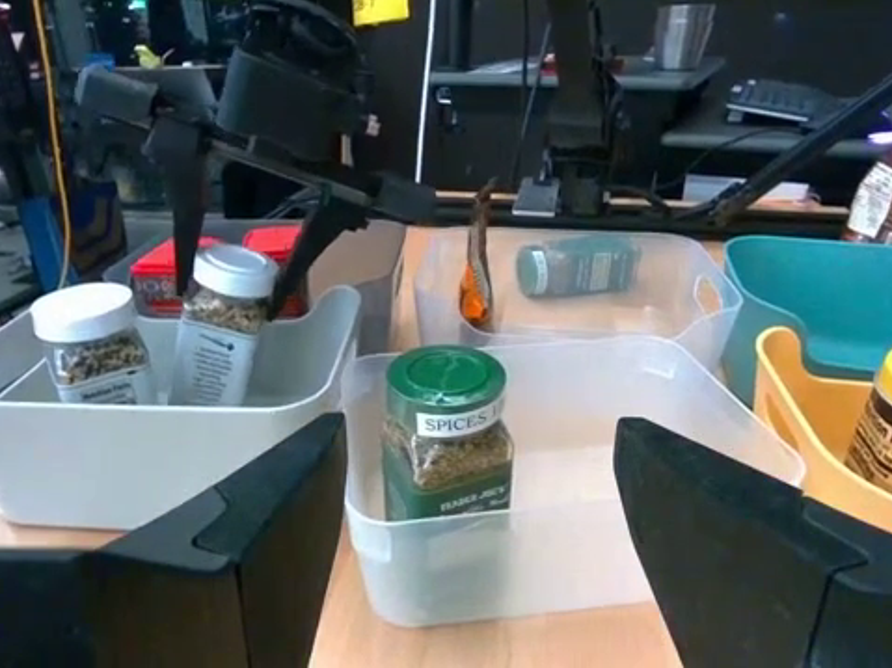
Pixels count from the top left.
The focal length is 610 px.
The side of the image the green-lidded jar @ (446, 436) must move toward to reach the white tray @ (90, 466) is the left.
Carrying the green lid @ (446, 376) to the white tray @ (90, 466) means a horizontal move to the left in the frame.
